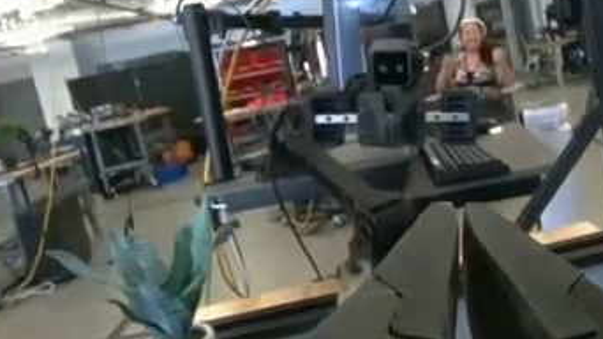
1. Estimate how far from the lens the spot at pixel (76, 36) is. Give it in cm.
around 530.8 centimeters
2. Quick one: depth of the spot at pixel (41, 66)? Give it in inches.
around 211.9 inches
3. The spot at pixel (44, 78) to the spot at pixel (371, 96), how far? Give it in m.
around 5.351 meters
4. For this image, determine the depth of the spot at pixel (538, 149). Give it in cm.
around 125.6 centimeters
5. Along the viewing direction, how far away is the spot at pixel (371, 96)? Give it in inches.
around 23.8 inches
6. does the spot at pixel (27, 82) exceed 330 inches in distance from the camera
no
